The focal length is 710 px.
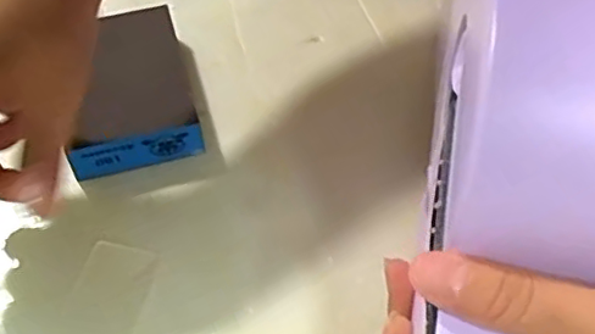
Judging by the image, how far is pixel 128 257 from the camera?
0.34 metres

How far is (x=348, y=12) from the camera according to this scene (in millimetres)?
445

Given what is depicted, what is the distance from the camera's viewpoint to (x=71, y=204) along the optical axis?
1.160 ft

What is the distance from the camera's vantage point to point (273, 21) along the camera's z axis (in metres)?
0.45

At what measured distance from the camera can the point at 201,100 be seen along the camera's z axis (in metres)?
0.40

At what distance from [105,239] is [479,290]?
0.662 feet

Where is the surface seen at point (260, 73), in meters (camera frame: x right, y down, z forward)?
(-0.022, -0.055, 0.416)

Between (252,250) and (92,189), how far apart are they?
9.3 cm

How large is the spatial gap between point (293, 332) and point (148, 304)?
0.07 metres

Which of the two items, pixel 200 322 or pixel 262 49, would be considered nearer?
pixel 200 322

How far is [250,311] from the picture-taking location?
318mm

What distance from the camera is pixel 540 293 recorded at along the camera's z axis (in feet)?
0.65

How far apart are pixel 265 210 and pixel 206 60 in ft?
0.38

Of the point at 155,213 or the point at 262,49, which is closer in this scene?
the point at 155,213

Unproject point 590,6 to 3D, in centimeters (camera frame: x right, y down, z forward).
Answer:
(8.2, -4.5, 20.2)

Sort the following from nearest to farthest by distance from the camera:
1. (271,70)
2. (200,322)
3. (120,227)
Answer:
(200,322) → (120,227) → (271,70)

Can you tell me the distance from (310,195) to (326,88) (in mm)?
78

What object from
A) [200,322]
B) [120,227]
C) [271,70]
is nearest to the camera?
[200,322]

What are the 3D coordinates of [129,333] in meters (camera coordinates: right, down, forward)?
(-0.074, 0.074, 0.313)

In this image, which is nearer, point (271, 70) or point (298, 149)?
point (298, 149)

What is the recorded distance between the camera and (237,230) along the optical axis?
0.34 m

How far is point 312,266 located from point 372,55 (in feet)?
0.48

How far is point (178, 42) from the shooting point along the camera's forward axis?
1.399 feet
